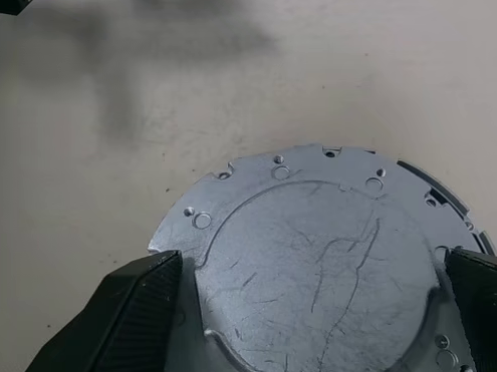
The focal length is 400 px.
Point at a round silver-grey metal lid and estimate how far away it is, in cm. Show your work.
Pixel: (317, 345)
Edges: (180, 300), (453, 300)
Span in pixels = 453 - 180 = 273 px
Physical span ≈ 6.6 cm
Depth = focal length * physical span / span in pixels = 400 * 6.6 / 273 = 9.7 cm
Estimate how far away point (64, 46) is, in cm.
16.7
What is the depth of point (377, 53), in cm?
17.3
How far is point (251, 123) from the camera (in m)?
0.16
